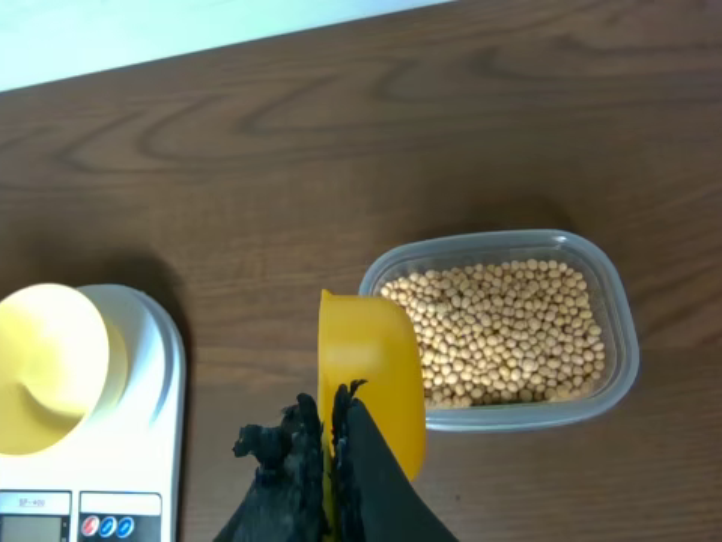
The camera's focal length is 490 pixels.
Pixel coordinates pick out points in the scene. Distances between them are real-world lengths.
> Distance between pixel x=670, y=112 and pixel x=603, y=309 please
Estimated: 21.8 cm.
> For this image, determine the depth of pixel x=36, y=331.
About 36.1 cm.
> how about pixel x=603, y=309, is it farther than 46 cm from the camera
no
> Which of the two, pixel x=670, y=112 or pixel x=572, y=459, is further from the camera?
Pixel x=670, y=112 is the farther one.
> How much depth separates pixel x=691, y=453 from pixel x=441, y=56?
12.5 cm, approximately.
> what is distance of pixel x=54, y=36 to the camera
Roughly 45.7 cm.
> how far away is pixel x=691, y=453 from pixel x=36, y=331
That's roughly 47.6 cm.
